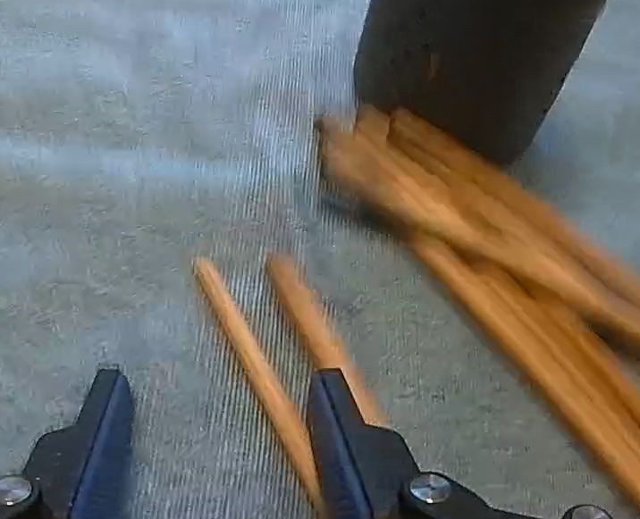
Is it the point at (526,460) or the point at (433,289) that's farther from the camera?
point at (433,289)
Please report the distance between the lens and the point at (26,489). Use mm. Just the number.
73
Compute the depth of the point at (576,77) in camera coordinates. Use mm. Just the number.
250
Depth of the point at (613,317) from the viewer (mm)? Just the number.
159
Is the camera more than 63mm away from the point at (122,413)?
Yes.
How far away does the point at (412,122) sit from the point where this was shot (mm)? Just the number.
179
